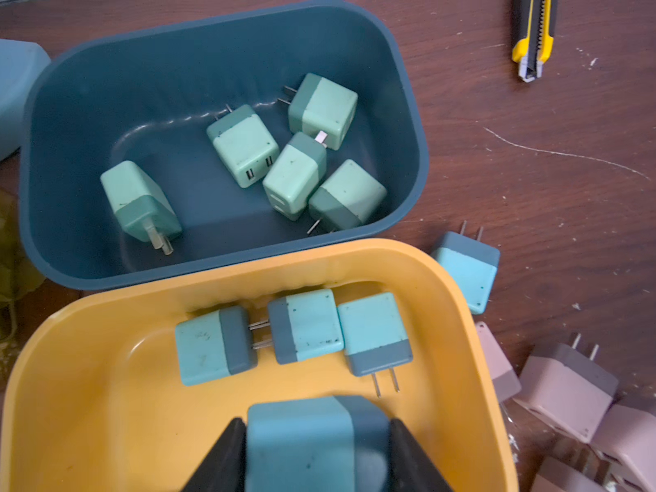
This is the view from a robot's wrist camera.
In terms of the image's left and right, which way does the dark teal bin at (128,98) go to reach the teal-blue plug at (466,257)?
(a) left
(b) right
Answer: (b) right
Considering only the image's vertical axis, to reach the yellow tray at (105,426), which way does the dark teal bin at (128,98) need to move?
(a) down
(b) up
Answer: (a) down
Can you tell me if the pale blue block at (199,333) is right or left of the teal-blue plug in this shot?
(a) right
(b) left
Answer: (b) left
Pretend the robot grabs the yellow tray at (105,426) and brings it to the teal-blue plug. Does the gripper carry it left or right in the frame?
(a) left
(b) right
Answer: (b) right
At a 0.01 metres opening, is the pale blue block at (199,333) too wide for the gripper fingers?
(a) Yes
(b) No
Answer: (a) Yes
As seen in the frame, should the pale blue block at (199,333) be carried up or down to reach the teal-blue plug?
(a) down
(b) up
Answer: (b) up
